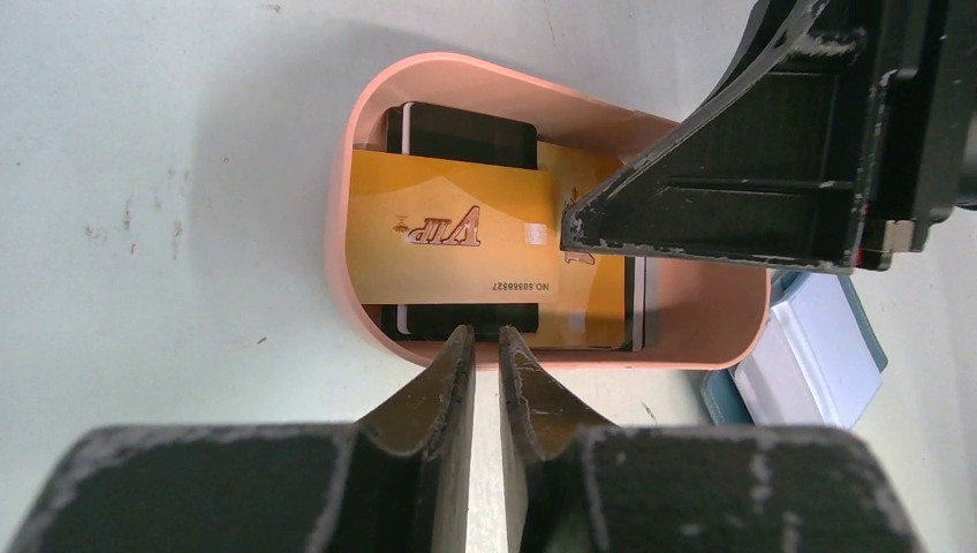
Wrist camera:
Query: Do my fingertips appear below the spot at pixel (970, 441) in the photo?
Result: no
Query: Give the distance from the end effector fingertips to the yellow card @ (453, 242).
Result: about 5cm
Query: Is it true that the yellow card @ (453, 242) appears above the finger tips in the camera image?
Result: yes
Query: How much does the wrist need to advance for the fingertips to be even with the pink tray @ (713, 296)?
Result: about 6cm
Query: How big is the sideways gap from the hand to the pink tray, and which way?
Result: 11cm to the right
